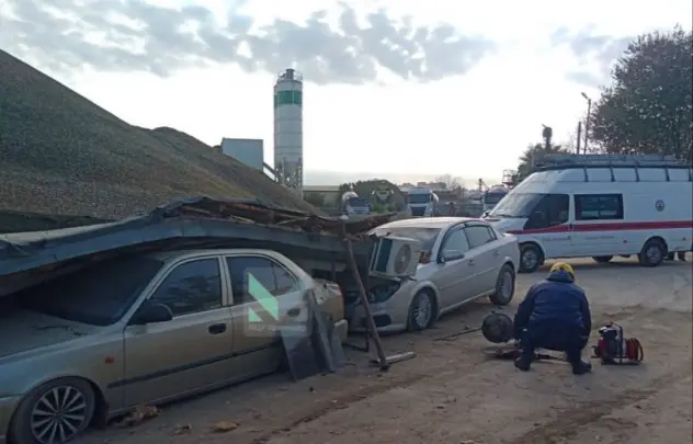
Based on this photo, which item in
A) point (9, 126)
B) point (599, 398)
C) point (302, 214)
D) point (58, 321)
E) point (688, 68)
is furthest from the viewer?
point (688, 68)

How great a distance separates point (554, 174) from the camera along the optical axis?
57.7 feet

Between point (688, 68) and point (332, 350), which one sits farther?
point (688, 68)

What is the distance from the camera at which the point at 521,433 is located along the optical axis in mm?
5590

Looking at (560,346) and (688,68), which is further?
(688,68)

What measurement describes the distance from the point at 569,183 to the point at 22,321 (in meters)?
14.3

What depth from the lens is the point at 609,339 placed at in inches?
310

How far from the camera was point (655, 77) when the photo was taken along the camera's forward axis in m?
29.7

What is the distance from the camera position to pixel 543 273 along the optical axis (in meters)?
16.6

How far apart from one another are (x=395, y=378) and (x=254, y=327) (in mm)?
1584

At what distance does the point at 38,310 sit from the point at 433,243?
18.9ft

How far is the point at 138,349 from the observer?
18.3ft

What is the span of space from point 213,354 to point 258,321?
603 millimetres

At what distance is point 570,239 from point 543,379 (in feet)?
34.9

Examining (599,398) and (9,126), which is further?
(9,126)

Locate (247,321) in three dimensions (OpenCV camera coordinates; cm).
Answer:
(-92, 93, 650)

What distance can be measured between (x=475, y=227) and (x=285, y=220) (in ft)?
14.7

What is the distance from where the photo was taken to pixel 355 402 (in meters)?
6.30

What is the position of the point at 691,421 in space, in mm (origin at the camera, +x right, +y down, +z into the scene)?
(2977, 1723, 6051)

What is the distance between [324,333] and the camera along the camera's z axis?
735 cm

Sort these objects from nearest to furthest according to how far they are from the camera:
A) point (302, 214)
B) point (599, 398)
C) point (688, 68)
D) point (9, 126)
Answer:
point (599, 398)
point (302, 214)
point (9, 126)
point (688, 68)

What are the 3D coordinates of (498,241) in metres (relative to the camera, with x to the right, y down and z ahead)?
(2.50, 0.33, 11.56)

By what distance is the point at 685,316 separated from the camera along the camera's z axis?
1102cm
